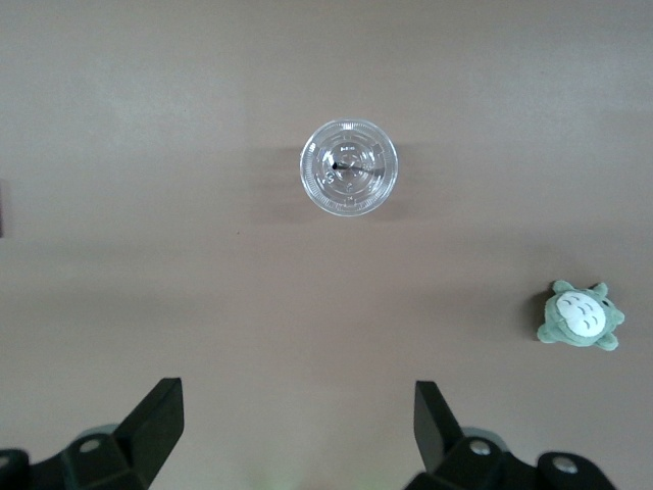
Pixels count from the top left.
Is point (181,52) more distant from the camera than 110 cm? Return a boolean.
Answer: false
Compute the norm of the vector from point (532,420) to point (127,238). I need it in cm.
Answer: about 67.8 cm
Can you estimate how far point (196,272) is from point (30,213)? I need it in cm.
Answer: about 25.1 cm
